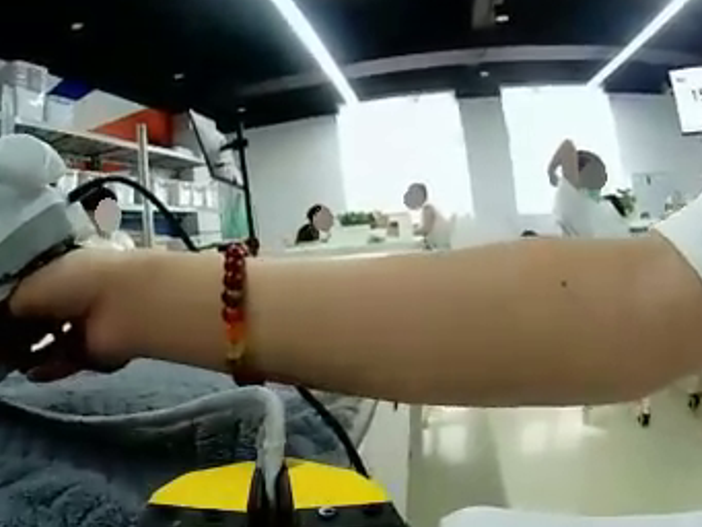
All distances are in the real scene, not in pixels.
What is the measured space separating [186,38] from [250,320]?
3948mm

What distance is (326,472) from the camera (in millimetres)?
101

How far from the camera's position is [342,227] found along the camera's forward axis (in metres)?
3.97

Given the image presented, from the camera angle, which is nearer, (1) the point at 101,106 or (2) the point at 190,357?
(2) the point at 190,357

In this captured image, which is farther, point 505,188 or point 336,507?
point 505,188

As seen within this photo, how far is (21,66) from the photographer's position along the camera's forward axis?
205.3 cm

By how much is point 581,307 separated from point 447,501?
1527 millimetres

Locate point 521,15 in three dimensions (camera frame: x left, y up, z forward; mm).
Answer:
(-1852, 2443, 3653)

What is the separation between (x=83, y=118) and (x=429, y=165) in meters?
4.15

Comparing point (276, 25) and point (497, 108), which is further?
point (497, 108)

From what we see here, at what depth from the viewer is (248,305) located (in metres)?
0.18

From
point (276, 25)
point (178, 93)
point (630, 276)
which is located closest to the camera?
point (630, 276)

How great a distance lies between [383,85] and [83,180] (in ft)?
12.91

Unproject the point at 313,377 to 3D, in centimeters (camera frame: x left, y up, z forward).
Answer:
(1.5, -5.0, 18.5)

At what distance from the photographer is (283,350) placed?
7.13 inches

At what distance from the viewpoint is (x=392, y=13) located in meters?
3.64

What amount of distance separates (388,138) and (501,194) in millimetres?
1684

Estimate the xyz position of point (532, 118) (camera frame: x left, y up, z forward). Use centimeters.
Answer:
(-258.6, 195.9, 545.0)

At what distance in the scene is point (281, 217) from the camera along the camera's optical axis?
5869 mm

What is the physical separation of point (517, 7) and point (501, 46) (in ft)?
3.20

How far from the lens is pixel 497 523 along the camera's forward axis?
254 millimetres

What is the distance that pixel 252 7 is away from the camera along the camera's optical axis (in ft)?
10.09

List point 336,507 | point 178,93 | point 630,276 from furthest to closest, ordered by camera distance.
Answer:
1. point 178,93
2. point 630,276
3. point 336,507
